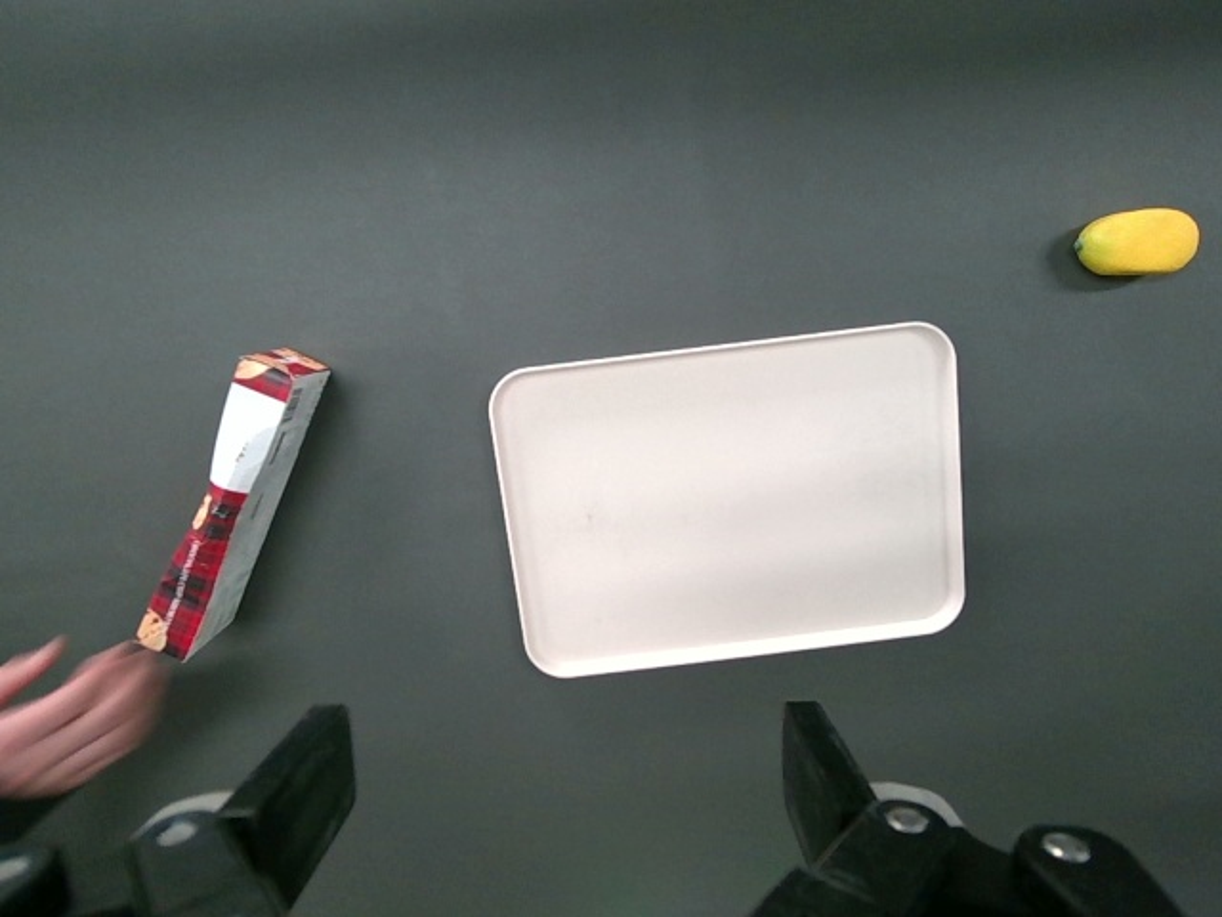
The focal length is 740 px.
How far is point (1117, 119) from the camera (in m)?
0.53
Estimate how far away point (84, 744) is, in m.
0.48
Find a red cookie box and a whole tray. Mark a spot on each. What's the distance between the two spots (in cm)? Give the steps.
Red cookie box: at (233, 501), depth: about 47.3 cm
Whole tray: at (724, 497), depth: about 55.9 cm
Gap in the image plane: about 32.7 cm
Depth gap = 55.9 - 47.3 = 8.6 cm
Total distance = sqrt(gap in the image plane^2 + depth gap^2) = sqrt(32.7^2 + 8.6^2) = 33.8 cm
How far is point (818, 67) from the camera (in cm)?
52.3
